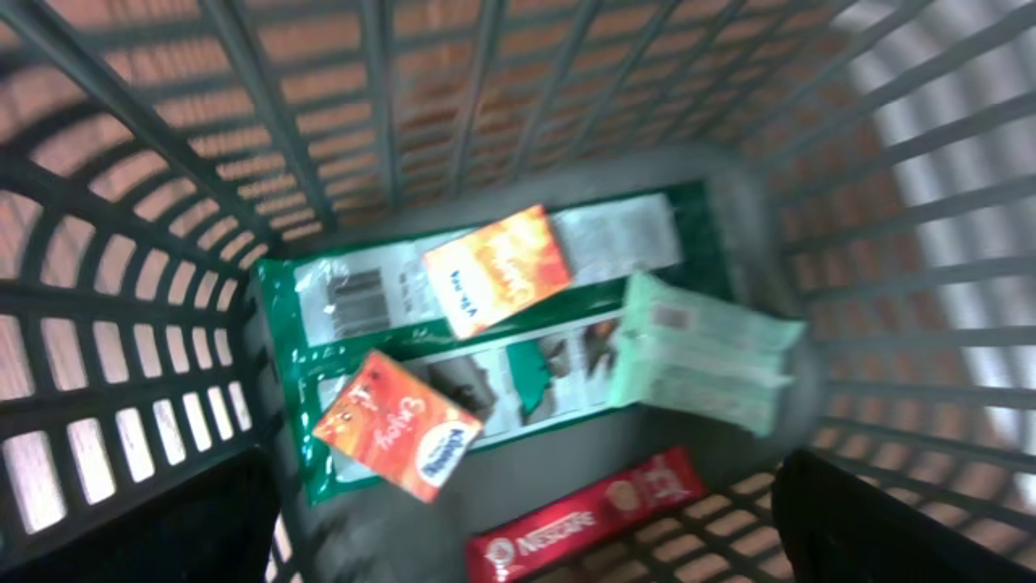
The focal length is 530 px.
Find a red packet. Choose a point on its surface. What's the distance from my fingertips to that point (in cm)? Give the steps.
Where the fingertips would meet: pixel (516, 478), depth ~ 9.5 cm
Red packet: pixel (394, 423), depth ~ 27.6 cm
Ahead = object depth - fingertip depth = 27.6 - 9.5 = 18.1 cm
Right of the fingertips ~ -6.6 cm
Down from the fingertips ~ 3.5 cm
Distance = sqrt(ahead**2 + right**2 + down**2) = sqrt(18.1**2 + (-6.6)**2 + 3.5**2) = 19.6 cm
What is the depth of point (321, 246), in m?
0.305
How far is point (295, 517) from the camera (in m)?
0.288
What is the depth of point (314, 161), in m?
0.215
